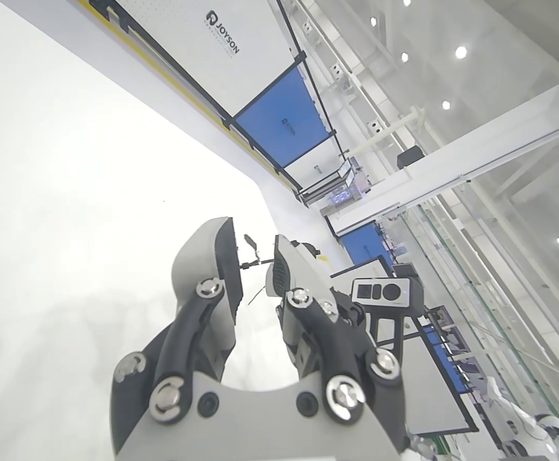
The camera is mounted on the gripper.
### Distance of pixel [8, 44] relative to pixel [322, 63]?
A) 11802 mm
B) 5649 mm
B

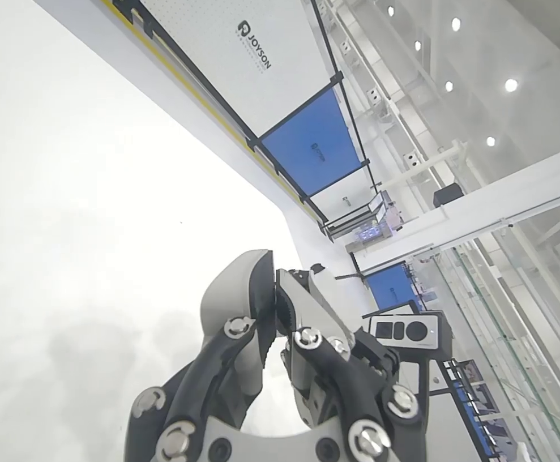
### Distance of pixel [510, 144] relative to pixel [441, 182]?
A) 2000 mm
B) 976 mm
B

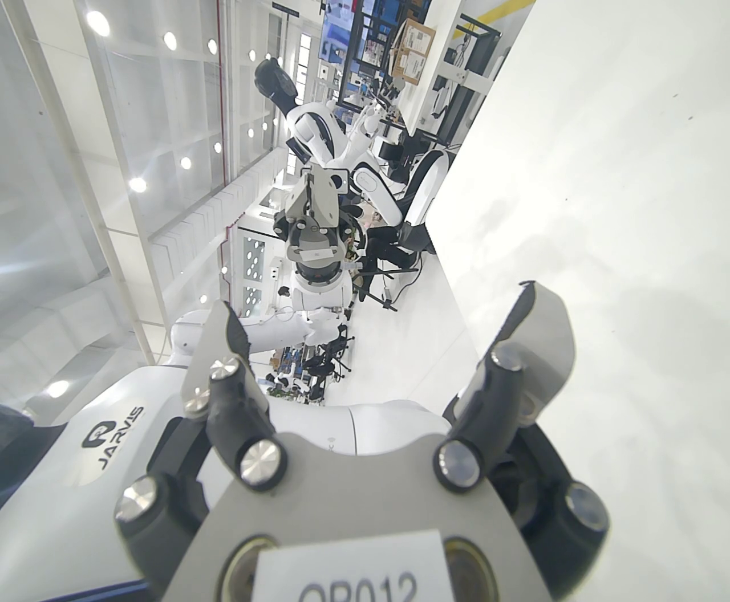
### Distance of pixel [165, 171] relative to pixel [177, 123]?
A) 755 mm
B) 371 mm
A

